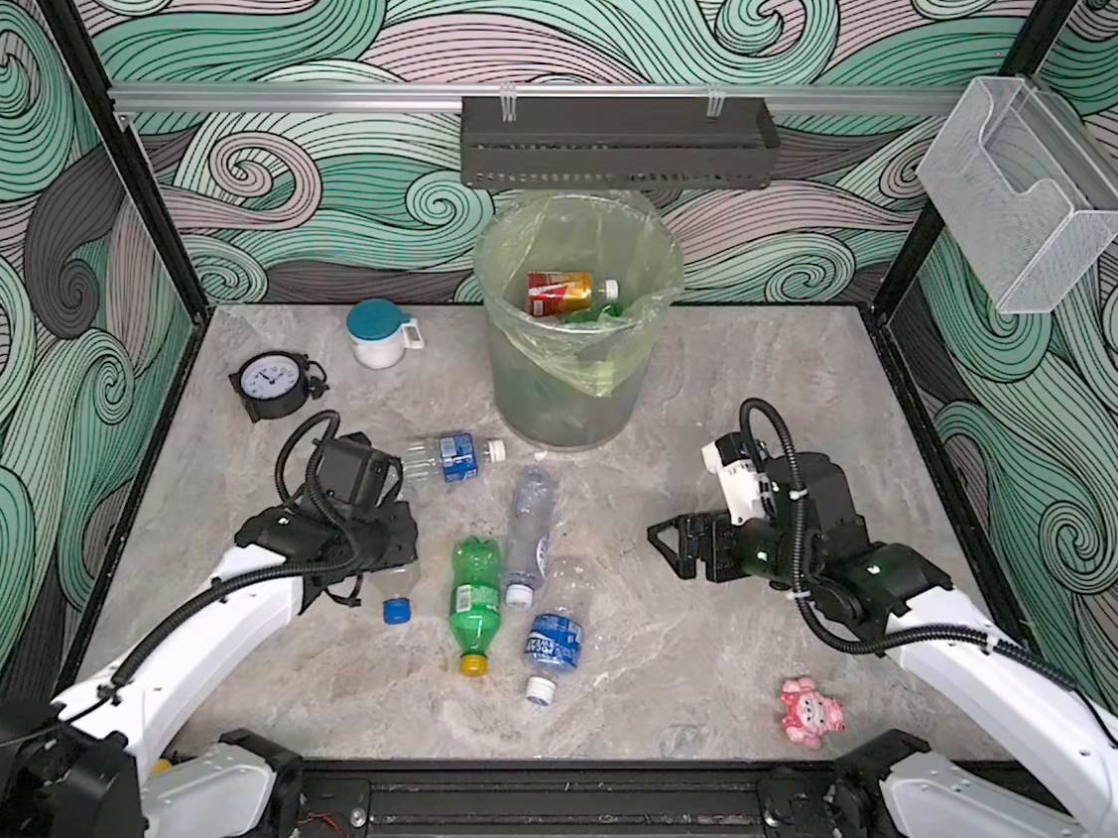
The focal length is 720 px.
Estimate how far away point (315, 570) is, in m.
0.591
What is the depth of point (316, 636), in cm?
87.8
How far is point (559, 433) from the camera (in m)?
1.026
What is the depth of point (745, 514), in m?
0.736
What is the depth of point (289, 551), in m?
0.576
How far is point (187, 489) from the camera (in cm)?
101.1
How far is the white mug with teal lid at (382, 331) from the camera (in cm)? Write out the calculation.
Edges: (365, 298), (398, 364)
True size: about 11.5 cm
Size in pixels = sqrt((398 - 365)^2 + (364 - 298)^2) = 74 px
Depth = focal length * true size / size in pixels = 720 * 11.5 / 74 = 111.9 cm
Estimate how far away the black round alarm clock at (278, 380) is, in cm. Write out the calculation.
Edges: (243, 403), (312, 357)
True size: about 12.5 cm
Size in pixels = sqrt((312 - 243)^2 + (403 - 357)^2) = 83 px
Depth = focal length * true size / size in pixels = 720 * 12.5 / 83 = 108.4 cm
